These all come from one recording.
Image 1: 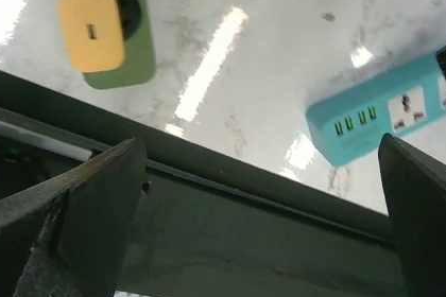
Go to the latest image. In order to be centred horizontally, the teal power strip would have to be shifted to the left.
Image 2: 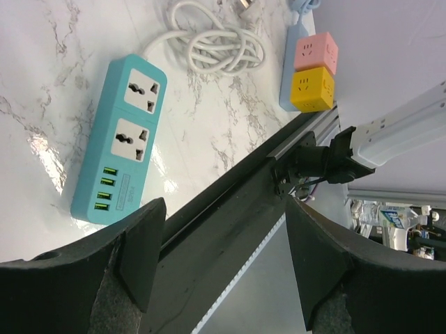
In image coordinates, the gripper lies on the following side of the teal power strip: right.
